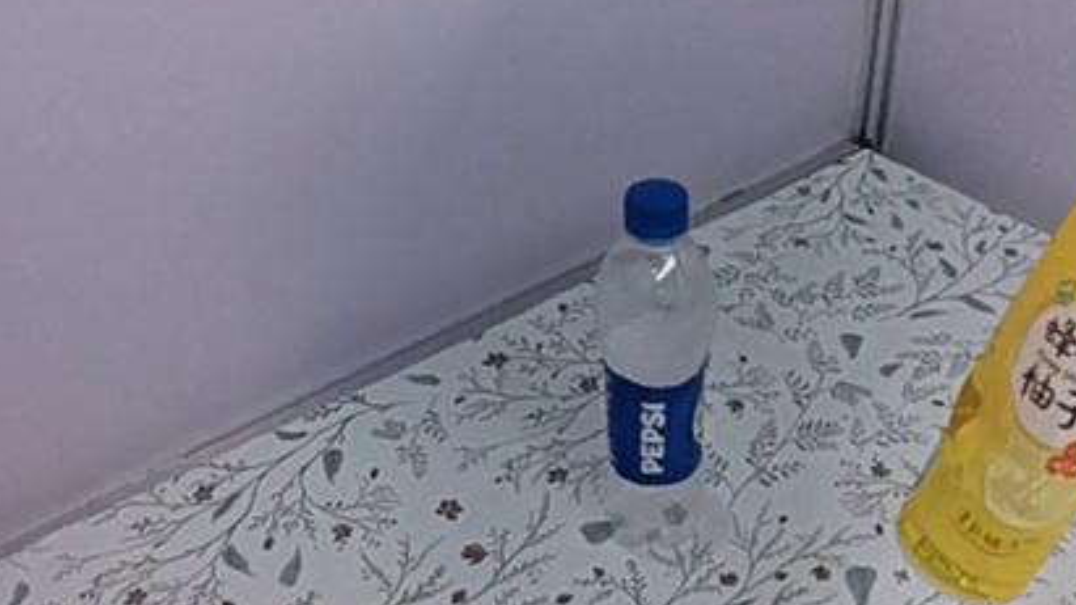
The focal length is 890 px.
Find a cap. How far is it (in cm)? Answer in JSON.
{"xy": [658, 205], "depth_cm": 40.5}
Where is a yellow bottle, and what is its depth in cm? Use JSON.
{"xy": [1048, 404], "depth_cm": 29.8}
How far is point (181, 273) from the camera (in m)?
0.534
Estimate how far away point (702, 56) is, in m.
0.780
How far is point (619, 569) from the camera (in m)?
0.508
